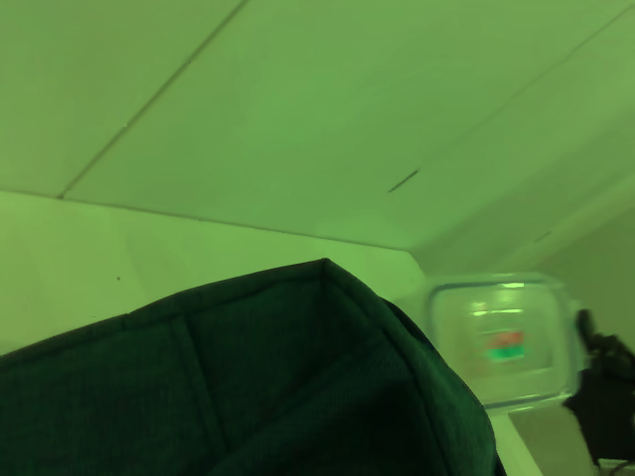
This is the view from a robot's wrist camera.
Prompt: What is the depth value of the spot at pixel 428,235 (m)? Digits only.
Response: 0.946

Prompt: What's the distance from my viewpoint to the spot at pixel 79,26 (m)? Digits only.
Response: 0.328

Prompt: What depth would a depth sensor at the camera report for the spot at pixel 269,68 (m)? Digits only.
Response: 0.426

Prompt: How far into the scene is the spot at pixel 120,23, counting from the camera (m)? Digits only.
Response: 0.338

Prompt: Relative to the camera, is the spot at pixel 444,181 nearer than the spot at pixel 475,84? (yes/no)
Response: no

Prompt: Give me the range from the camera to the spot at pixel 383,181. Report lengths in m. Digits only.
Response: 0.681

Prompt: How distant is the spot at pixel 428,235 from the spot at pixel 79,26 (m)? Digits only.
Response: 0.698

